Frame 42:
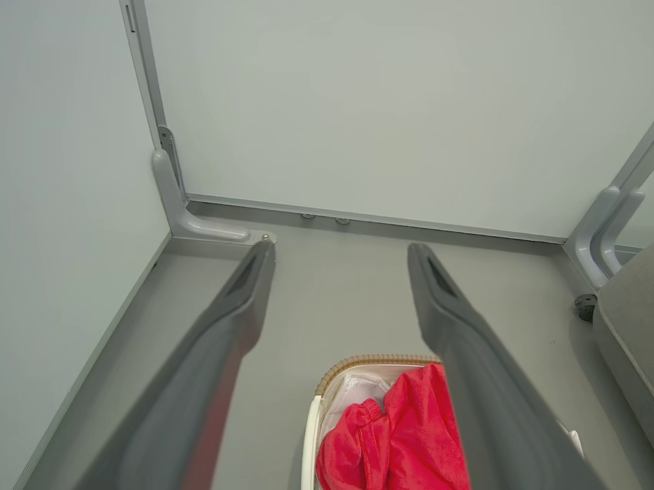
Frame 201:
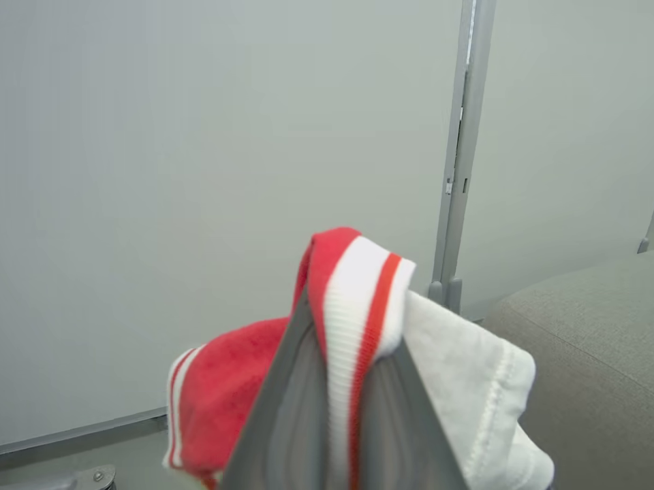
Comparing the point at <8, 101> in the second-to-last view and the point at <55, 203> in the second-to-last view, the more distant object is the point at <55, 203> in the second-to-last view.
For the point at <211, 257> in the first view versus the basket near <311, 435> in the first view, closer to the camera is the basket near <311, 435> in the first view.
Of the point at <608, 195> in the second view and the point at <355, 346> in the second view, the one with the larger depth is the point at <608, 195> in the second view.
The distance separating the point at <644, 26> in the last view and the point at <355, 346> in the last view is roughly 52.9 inches.
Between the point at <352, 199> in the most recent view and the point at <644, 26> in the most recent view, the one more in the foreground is the point at <352, 199> in the most recent view.
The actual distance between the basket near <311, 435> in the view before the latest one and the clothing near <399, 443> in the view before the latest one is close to 4.8 inches.
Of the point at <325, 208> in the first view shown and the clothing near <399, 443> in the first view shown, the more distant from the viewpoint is the point at <325, 208> in the first view shown.
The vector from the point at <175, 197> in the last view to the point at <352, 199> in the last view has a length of 13.0 inches.
